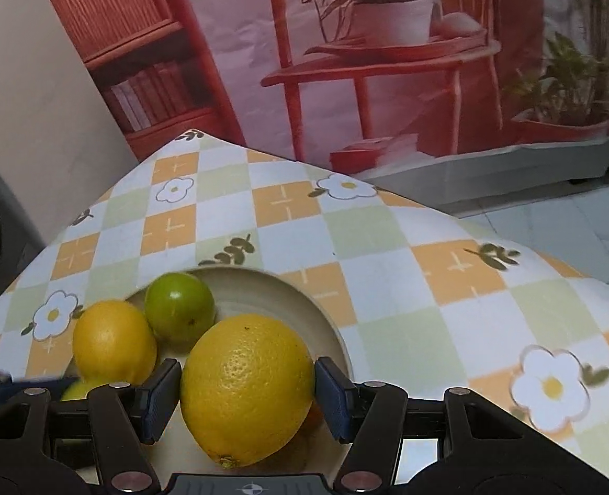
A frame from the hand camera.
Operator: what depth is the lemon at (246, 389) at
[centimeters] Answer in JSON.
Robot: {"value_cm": 12.1}
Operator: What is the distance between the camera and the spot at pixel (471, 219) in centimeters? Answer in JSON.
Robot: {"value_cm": 95.7}
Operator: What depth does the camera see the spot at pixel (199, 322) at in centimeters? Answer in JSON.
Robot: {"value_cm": 23.7}
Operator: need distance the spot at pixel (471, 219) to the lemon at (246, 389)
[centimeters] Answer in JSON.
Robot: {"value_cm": 96.1}
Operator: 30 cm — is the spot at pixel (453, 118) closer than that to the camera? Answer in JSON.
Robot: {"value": false}
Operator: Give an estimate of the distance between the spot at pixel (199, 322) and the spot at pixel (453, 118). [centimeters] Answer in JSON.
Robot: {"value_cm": 69.0}
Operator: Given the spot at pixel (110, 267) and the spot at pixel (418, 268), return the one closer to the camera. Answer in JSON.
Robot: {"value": "spot at pixel (418, 268)"}
